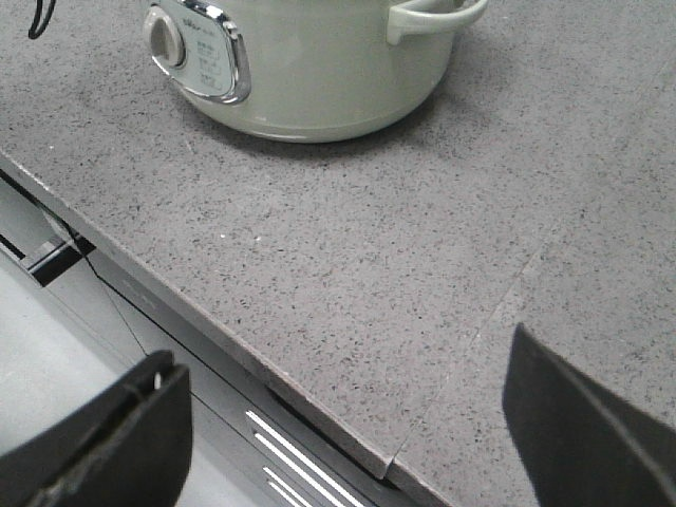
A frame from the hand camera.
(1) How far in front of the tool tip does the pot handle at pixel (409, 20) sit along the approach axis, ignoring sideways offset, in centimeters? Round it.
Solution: About 24 cm
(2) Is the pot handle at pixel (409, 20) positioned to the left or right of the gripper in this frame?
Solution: Right
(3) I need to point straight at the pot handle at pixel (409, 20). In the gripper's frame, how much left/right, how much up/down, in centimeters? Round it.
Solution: Right by 4 cm, then up by 8 cm
